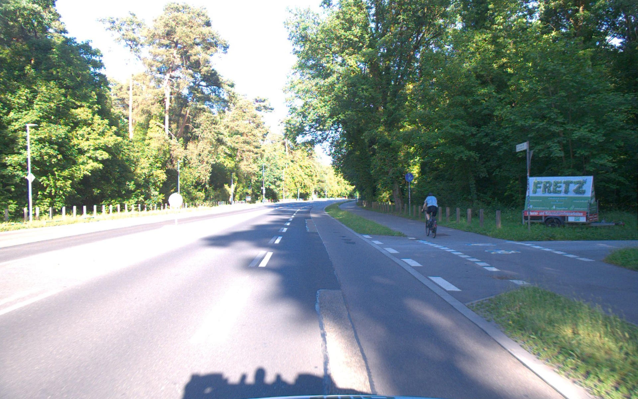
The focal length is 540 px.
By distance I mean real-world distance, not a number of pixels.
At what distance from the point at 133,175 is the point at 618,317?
46970 mm

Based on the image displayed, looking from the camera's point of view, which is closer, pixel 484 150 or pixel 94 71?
pixel 484 150

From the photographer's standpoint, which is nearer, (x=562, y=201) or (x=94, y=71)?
(x=562, y=201)

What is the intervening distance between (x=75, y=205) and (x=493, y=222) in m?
31.4

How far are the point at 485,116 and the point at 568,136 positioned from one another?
9260mm

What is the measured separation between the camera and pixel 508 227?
67.5ft

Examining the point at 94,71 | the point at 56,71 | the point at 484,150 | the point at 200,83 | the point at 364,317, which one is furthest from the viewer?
the point at 200,83

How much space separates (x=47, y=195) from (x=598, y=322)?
35.8 m

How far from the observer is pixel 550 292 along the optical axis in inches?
340

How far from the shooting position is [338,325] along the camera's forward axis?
641 centimetres

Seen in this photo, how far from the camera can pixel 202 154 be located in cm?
6666

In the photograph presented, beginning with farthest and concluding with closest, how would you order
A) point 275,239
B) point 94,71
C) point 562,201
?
point 94,71 → point 562,201 → point 275,239

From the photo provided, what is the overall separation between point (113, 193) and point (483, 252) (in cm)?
3773

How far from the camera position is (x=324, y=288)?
907 cm

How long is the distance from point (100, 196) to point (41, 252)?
3067cm

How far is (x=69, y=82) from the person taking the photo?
36.9 m

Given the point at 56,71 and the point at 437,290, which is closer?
the point at 437,290

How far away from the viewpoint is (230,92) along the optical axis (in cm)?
6725

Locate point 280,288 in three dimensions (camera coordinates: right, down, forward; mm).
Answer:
(-729, 1475, 9004)

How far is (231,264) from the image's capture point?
1215cm

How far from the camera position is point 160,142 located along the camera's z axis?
167 ft

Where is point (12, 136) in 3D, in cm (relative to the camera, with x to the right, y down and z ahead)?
(-1892, -346, 3252)

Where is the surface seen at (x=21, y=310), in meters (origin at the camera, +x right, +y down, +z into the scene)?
(-4.09, 1.46, 7.25)
